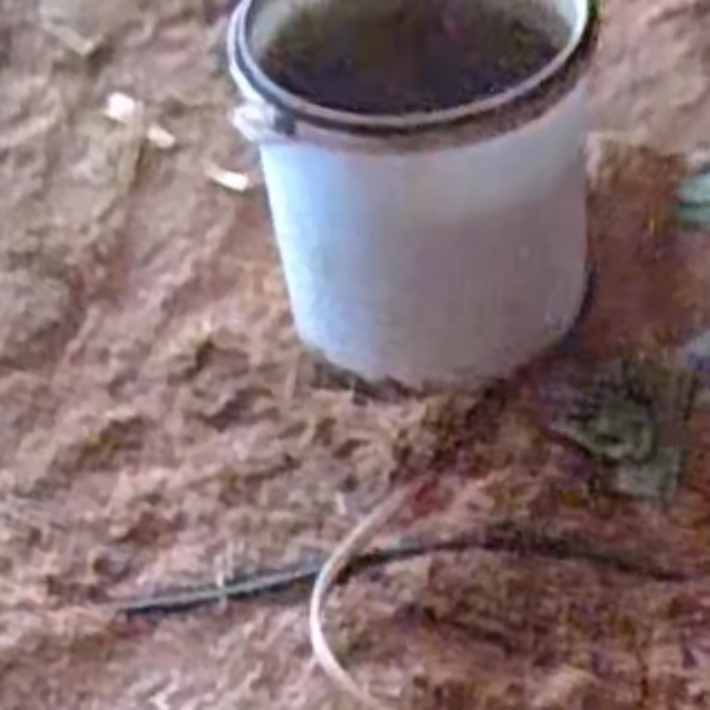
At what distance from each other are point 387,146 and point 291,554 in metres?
0.21

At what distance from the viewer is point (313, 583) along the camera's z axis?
0.72m

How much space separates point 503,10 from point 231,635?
35.9cm

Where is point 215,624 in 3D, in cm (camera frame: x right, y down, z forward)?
(-6.9, 13.3, 72.6)

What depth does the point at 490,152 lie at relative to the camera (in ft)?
2.28

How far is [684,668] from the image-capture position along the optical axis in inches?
28.29

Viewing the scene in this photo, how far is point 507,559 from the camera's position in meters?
0.75

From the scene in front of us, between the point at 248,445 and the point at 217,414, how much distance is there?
26mm

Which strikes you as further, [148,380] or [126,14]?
[126,14]

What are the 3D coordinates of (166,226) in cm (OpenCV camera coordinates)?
(-11.0, -7.5, 87.6)

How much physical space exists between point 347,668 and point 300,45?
315 mm

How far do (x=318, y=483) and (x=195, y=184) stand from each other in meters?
0.22

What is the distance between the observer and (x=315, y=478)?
2.544ft

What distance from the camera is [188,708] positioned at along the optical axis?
2.289 ft

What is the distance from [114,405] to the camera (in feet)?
2.63

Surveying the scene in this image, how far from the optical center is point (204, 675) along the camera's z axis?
70.9 cm

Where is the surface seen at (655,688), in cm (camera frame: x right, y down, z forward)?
(14.8, 16.4, 71.5)

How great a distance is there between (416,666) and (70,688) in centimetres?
16.5

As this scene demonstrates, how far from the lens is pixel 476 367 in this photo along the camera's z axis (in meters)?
0.79
